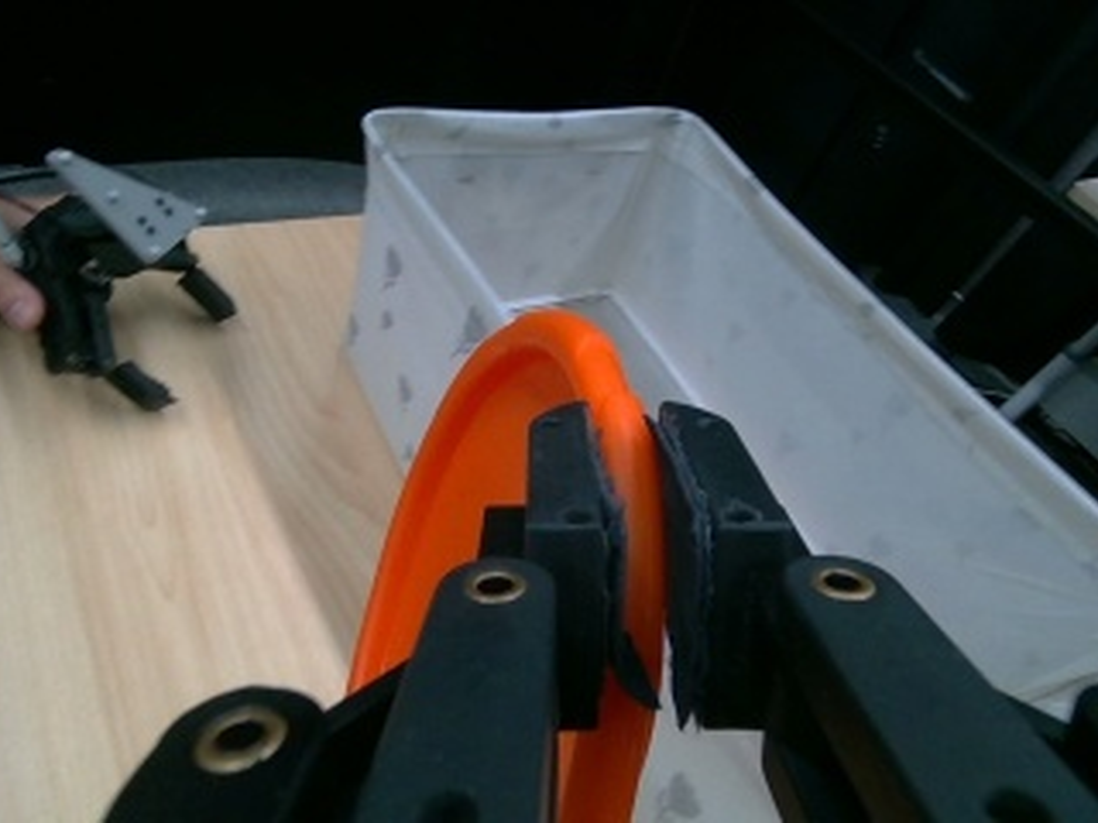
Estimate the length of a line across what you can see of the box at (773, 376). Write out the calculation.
Actual size ≈ 45.7 cm
Opposite edges: (366, 219), (1096, 501)
Apparent size = √((1096 - 366)² + (501 - 219)²) = 783 px
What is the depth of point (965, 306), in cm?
208.4
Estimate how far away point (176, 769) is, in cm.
5.3
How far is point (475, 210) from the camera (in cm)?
54.7
